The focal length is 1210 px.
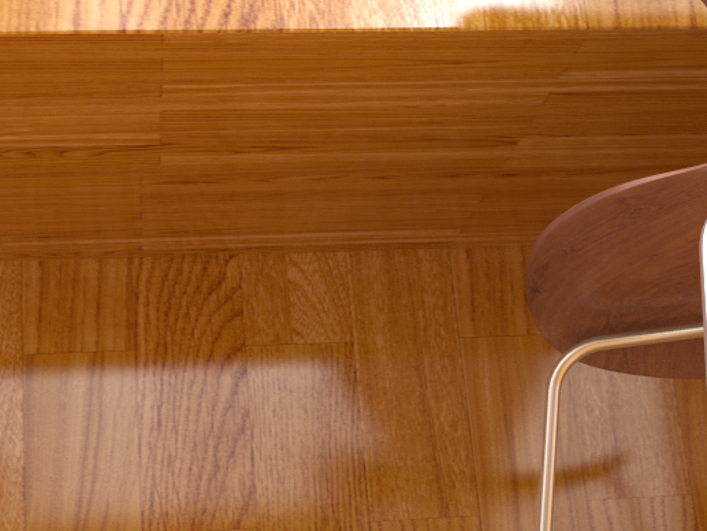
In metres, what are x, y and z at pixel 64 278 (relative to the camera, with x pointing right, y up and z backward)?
(-0.31, -0.01, -1.28)

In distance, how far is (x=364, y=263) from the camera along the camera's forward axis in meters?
1.35

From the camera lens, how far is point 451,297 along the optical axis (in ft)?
4.42

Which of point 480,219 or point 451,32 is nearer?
point 451,32

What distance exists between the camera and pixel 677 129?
1135 mm

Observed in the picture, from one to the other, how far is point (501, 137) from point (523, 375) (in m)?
0.32

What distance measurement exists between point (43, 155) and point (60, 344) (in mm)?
271

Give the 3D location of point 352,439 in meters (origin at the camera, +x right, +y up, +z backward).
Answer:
(0.00, -0.18, -1.27)

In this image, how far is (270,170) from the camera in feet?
3.71

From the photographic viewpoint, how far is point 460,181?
3.93ft

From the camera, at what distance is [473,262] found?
137 cm

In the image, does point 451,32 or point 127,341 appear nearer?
point 451,32

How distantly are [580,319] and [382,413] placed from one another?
1.14 feet

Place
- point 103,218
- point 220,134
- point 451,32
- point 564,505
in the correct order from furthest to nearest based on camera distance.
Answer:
point 564,505, point 103,218, point 220,134, point 451,32

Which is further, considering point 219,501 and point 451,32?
point 219,501

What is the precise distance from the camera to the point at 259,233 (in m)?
1.27

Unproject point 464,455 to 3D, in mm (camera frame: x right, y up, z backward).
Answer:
(118, -201, -1286)

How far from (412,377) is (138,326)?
0.30 meters

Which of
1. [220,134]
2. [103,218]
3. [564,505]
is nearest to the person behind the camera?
[220,134]

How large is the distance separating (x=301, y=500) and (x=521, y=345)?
0.99ft

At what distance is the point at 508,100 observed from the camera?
105 centimetres

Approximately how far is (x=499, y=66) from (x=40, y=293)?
561 millimetres

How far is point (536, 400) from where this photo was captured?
1.32 metres
